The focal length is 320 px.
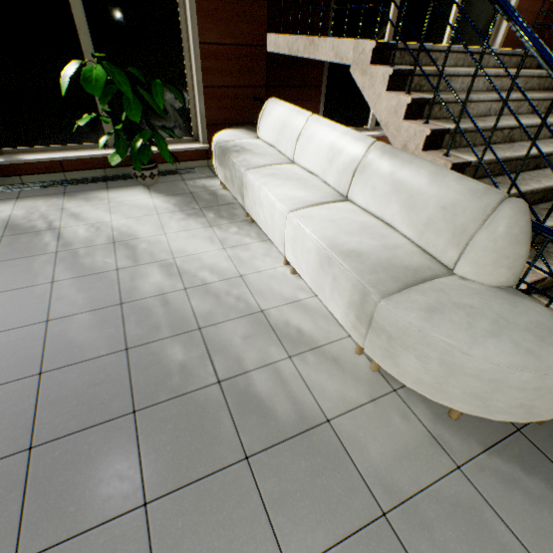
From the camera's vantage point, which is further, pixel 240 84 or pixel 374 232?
pixel 240 84

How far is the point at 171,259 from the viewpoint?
3079 mm

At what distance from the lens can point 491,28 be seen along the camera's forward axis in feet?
6.74

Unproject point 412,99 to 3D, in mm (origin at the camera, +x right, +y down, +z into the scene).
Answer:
(1114, -1453, 2609)

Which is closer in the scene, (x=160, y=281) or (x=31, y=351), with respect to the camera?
(x=31, y=351)

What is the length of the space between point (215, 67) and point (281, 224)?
123 inches

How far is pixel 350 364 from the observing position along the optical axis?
7.11 ft

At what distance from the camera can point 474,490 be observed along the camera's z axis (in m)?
1.57

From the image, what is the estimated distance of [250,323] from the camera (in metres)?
2.44

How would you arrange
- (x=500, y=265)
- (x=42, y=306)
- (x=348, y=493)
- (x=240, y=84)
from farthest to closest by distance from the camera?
1. (x=240, y=84)
2. (x=42, y=306)
3. (x=500, y=265)
4. (x=348, y=493)

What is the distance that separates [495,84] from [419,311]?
3098mm

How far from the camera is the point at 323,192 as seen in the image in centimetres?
292

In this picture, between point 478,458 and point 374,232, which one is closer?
point 478,458

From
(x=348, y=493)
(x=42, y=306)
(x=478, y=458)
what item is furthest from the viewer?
(x=42, y=306)

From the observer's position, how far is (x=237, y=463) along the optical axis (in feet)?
5.37

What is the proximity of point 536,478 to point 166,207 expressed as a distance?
4.05 meters

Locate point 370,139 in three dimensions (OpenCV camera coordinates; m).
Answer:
(0.79, -1.15, 2.68)

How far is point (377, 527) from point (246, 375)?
1.04 m

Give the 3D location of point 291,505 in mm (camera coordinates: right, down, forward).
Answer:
(72, 1086, 1496)

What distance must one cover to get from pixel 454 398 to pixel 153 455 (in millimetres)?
1616

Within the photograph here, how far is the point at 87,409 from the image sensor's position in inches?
72.8

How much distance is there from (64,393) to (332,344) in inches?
68.0

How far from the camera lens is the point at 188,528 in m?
1.42
